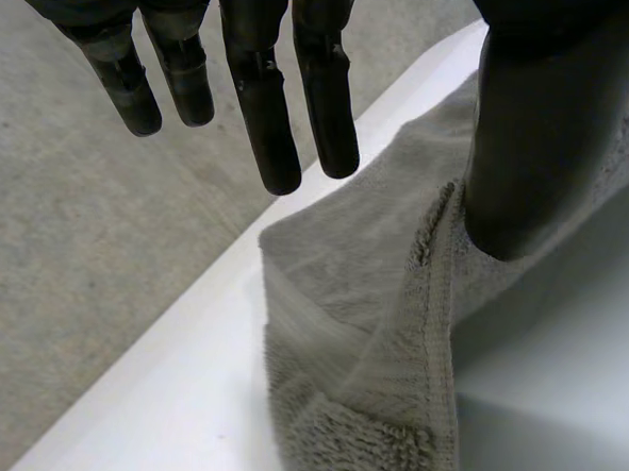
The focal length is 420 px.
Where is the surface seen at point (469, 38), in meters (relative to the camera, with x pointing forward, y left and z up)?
(0.783, -0.293, 0.371)

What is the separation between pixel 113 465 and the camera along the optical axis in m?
0.35

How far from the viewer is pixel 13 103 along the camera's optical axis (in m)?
0.54

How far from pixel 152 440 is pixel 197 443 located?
0.229 feet

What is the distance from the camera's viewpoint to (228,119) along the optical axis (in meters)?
0.70

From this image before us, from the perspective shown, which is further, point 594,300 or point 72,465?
point 72,465

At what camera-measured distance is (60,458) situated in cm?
43.1

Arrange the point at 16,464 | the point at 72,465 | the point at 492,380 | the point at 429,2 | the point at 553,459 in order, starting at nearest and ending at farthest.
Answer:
the point at 553,459 → the point at 492,380 → the point at 72,465 → the point at 16,464 → the point at 429,2

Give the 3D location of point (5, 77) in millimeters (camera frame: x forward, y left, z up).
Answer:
(537, 393, 202)

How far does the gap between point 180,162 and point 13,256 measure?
0.25 m

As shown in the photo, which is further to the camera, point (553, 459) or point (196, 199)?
point (196, 199)

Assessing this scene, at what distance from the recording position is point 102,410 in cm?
45.9

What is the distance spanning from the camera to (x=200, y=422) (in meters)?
0.31

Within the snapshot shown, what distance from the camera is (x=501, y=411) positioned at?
16.9cm

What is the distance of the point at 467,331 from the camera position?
21.6cm

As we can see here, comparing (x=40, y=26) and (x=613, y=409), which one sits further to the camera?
(x=40, y=26)

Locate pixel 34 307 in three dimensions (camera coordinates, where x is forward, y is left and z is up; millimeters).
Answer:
(538, 361, -94)

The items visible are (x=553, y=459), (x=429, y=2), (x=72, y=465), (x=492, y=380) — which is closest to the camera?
(x=553, y=459)

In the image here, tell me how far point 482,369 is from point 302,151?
627 mm

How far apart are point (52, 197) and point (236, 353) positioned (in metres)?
0.38

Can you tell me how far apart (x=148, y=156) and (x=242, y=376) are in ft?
1.40

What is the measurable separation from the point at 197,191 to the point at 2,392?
0.36 meters

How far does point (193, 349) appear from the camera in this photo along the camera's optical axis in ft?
1.42
